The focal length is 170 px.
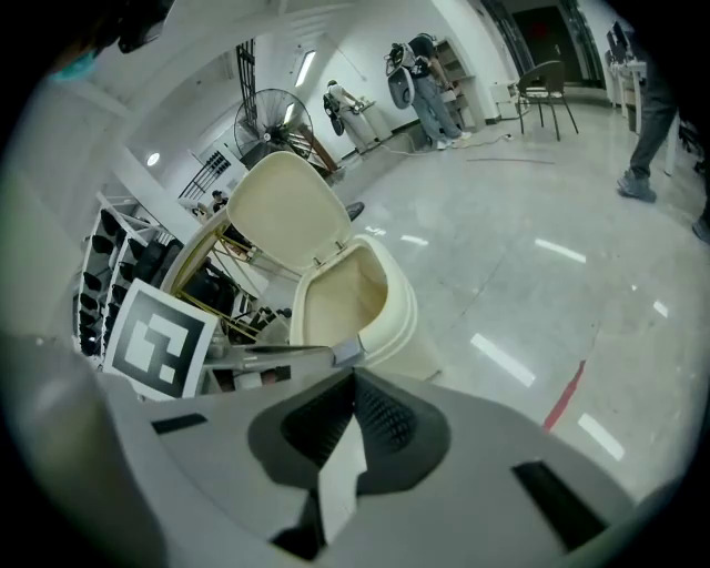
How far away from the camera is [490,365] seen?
0.360 m

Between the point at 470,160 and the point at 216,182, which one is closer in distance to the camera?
the point at 470,160

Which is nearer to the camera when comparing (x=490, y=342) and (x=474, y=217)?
(x=490, y=342)

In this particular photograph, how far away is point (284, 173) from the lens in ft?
0.788

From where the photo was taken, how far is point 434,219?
87.2cm

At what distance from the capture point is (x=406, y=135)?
6.146ft

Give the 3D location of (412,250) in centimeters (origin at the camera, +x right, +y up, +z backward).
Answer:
(27.4, 17.2, -82.2)

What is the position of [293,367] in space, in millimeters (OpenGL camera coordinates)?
(-59, -76, -136)

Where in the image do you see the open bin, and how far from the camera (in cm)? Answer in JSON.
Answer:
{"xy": [395, 312], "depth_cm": 19.1}

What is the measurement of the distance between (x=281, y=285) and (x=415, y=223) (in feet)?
4.399

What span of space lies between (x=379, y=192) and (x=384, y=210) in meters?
0.485

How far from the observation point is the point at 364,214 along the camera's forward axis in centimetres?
146.3

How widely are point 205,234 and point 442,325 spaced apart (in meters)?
0.746

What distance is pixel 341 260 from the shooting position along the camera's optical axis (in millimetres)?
373

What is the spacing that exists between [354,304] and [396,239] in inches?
24.35

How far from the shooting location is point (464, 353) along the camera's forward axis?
422 mm

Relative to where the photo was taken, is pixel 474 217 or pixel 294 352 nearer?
pixel 294 352

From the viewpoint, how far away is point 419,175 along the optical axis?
135.8 centimetres
